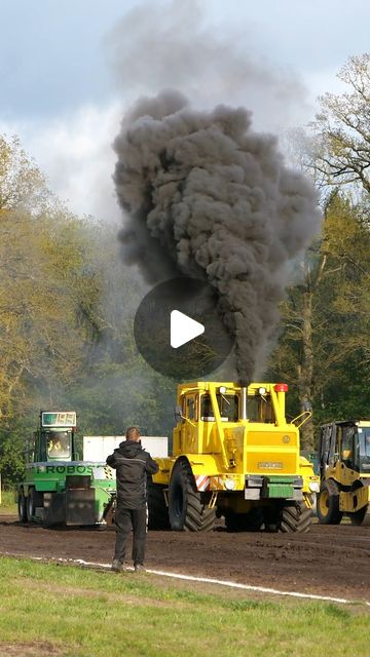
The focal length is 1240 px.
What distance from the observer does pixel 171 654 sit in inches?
373

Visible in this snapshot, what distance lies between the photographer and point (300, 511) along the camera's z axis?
25.4 meters

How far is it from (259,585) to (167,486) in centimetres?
1223

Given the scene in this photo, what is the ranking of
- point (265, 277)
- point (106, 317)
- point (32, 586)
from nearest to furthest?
point (32, 586) < point (265, 277) < point (106, 317)

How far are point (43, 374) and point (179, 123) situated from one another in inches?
925

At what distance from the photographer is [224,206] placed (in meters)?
27.9

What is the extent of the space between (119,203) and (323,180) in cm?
1861

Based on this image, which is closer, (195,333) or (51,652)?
(51,652)

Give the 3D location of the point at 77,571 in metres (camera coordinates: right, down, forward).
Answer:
(-1.35, 3.05, 15.53)

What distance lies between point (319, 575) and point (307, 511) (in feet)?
32.4

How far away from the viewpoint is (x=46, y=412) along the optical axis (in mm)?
34906

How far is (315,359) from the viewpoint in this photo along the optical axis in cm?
5000

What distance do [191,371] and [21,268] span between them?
27.0ft

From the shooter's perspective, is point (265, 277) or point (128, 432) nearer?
point (128, 432)

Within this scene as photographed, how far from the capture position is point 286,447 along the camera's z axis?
2491 centimetres

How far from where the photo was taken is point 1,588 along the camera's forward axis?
13586mm

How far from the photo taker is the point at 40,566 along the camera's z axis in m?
16.2

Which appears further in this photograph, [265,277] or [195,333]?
[195,333]

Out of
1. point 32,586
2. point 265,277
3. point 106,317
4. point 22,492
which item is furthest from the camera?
point 106,317

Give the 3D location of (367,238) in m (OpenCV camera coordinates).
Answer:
(7.02, -3.46, 47.66)

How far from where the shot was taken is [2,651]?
32.0 feet

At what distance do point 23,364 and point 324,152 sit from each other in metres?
14.3

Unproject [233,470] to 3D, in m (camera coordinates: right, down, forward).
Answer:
(0.97, 2.83, 24.62)
